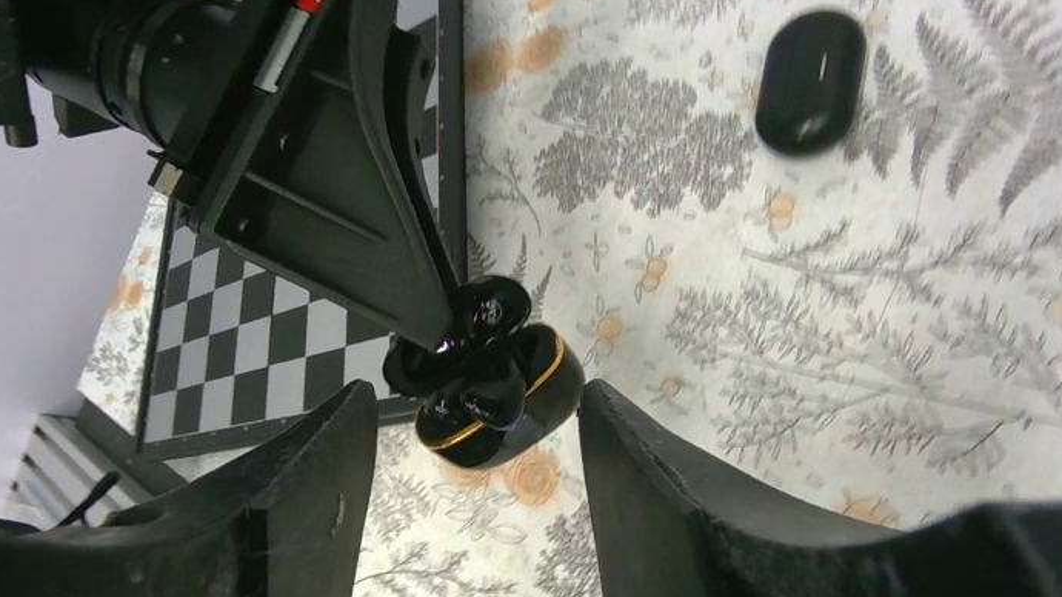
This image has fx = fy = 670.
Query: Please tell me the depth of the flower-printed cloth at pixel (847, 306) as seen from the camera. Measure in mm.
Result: I'd say 266 millimeters.
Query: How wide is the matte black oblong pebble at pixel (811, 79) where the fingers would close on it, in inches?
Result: Looks like 1.5 inches.
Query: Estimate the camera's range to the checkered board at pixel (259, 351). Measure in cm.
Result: 45.0 centimeters.
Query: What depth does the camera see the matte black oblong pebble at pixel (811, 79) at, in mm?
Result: 276 millimeters.
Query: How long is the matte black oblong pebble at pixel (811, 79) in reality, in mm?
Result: Probably 64 millimeters.
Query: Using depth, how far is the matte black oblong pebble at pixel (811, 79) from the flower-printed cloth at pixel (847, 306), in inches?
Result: I'd say 3.8 inches.
